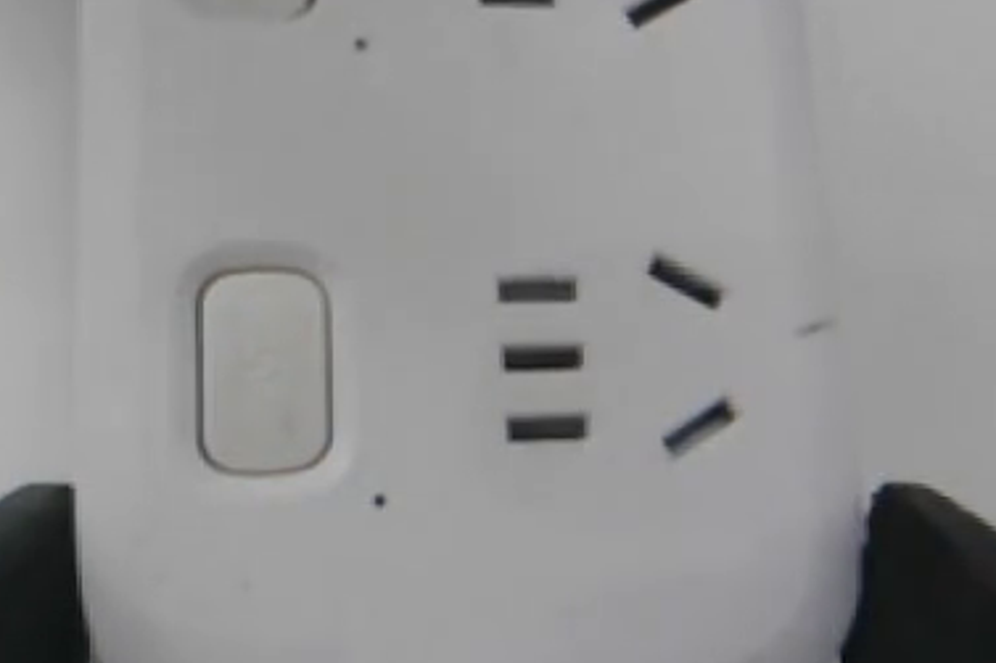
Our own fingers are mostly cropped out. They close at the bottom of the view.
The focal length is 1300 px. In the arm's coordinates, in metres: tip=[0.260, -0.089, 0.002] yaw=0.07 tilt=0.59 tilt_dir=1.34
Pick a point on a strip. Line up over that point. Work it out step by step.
Strip: at (447, 556)
Going straight down, the gripper lands at: (483, 631)
Gap right in the picture ~ -0.006 m
Gap up in the picture ~ 0.006 m
Picture right, in the arm's axes = (cos(yaw), sin(yaw)) = (cos(0.07), sin(0.07)) = (0.998, 0.070)
Picture up, in the arm's axes = (-sin(yaw), cos(yaw)) = (-0.070, 0.998)
Move = gap right * picture right + gap up * picture up = -0.006 * (0.998, 0.070) + 0.006 * (-0.070, 0.998) = (-0.006, 0.006) m
Goal = tip + move = (0.260, -0.089) + (-0.006, 0.006) = (0.254, -0.083) m
Distance to move = sqrt((-0.006)**2 + 0.006**2) = 0.008 m
Lined up before moving (within 0.02 m)? 0.008 < 0.02, so yes
